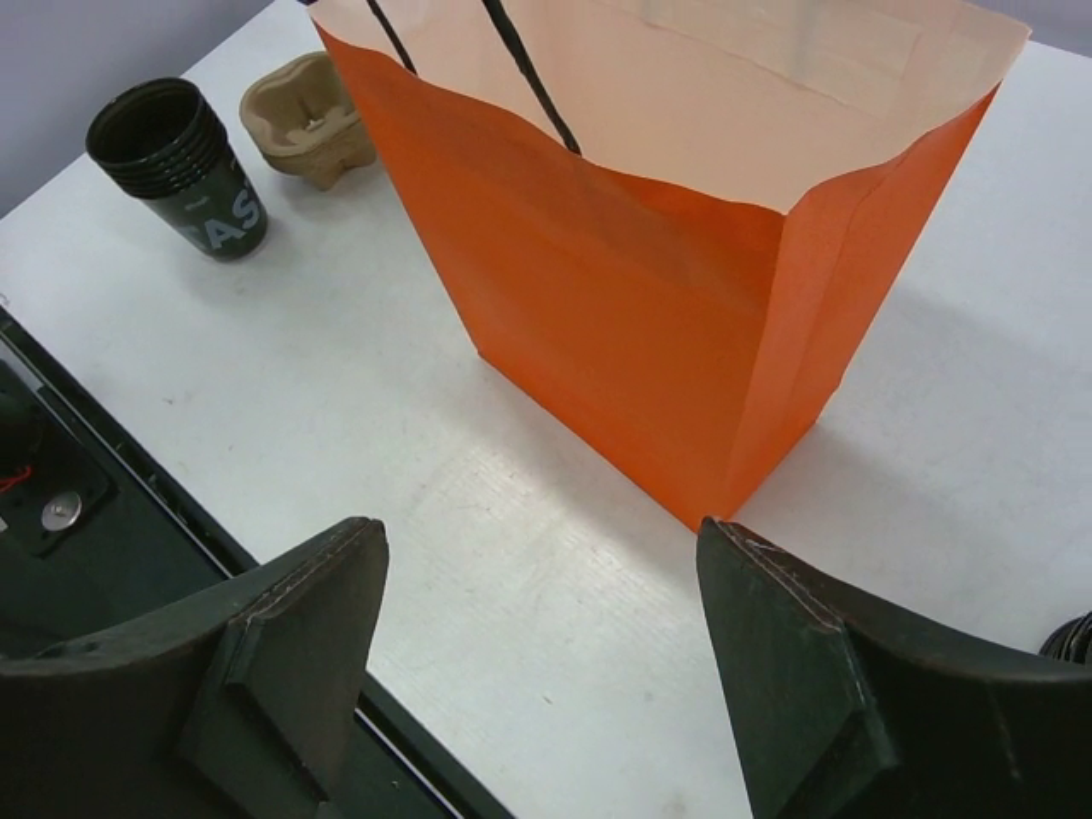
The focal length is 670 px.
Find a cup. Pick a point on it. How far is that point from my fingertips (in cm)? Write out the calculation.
Where the fingertips would meet: pixel (529, 492), depth ≈ 14.9 cm
Cup: pixel (173, 145), depth ≈ 45.7 cm
Ahead = object depth - fingertip depth = 45.7 - 14.9 = 30.8 cm
Right of the fingertips ≈ -25.1 cm
Down from the fingertips ≈ -19.9 cm
Distance = √(ahead² + right² + down²) = √(30.8² + (-25.1)² + (-19.9)²) = 44.4 cm
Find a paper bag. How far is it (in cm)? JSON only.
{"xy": [679, 282], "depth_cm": 21.8}
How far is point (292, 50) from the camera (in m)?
0.68
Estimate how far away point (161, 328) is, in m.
0.55
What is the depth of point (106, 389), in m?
0.53
